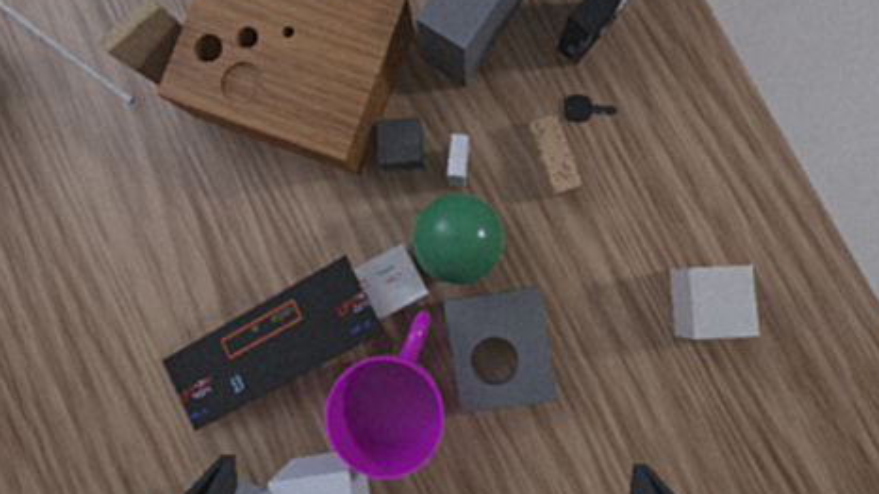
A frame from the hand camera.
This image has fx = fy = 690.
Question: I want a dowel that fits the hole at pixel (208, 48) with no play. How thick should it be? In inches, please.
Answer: 0.8

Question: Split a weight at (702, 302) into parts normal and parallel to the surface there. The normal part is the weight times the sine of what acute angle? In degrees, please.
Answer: 88

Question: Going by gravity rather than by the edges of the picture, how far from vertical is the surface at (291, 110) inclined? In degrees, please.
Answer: 90

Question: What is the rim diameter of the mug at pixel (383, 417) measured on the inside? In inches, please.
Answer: 3.0

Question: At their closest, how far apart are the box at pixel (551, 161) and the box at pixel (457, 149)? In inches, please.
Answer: 1.9

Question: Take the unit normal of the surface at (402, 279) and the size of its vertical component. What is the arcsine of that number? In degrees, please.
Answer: 90

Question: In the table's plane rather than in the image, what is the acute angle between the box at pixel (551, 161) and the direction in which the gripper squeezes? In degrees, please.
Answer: 71

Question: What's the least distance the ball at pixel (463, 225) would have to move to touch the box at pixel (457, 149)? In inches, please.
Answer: 0.4

